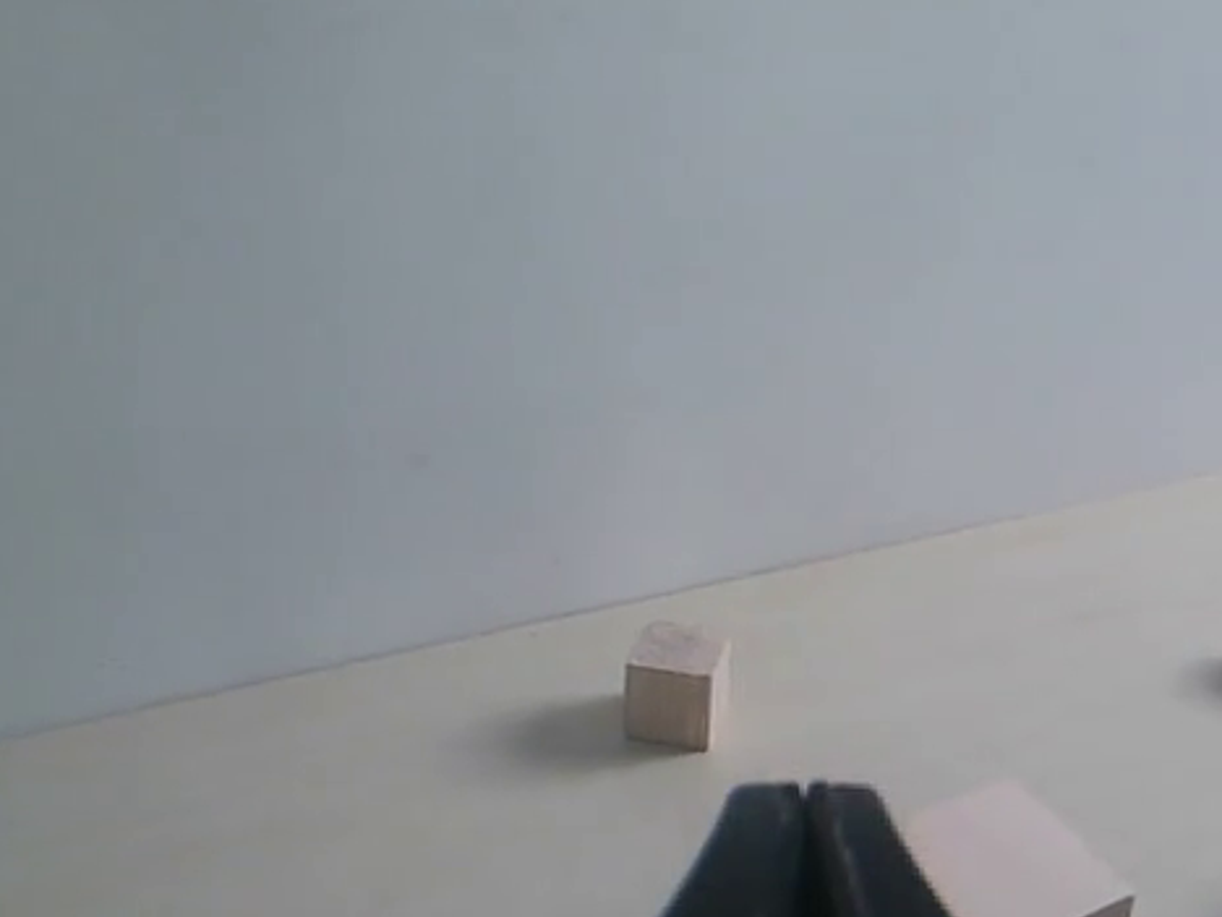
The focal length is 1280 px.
Before I do anything, I need to know how wide the smaller pale wood cube located at (677, 701) is.
=> 5.6 cm
Estimate depth: the smaller pale wood cube located at (677, 701).
=> 70.4 cm
